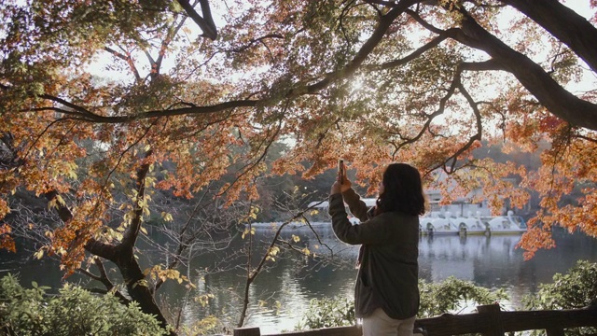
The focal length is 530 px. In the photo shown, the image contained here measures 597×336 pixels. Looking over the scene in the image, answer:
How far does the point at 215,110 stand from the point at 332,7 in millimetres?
1209

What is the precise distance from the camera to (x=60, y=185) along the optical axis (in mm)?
5645

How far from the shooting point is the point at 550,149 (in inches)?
251

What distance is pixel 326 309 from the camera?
195 inches

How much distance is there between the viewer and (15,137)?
16.5 feet

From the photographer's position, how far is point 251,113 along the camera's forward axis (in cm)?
517

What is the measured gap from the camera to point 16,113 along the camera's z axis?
3.78 metres

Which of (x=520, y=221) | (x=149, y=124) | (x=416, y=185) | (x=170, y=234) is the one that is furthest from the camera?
(x=520, y=221)

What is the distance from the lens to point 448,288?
5215 millimetres

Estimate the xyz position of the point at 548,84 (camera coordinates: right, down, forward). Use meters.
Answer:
(1.90, -0.63, 4.00)

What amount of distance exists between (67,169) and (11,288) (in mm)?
2189

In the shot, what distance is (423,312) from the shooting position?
5016 mm

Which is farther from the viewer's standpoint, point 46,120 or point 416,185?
point 46,120

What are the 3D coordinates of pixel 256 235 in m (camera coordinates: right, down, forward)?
(-1.81, 2.89, 22.47)

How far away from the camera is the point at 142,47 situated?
5.04m

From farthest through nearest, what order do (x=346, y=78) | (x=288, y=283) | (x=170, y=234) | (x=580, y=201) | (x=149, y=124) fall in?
(x=288, y=283)
(x=170, y=234)
(x=580, y=201)
(x=149, y=124)
(x=346, y=78)

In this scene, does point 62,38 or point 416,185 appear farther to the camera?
point 62,38

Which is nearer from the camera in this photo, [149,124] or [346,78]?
[346,78]

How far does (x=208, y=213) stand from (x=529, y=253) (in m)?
4.97

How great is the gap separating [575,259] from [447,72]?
65.9ft

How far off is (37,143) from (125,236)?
1.64 metres

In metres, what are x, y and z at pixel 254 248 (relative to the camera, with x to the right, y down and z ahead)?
(-1.49, 2.71, 17.64)

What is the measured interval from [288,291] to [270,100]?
11308mm
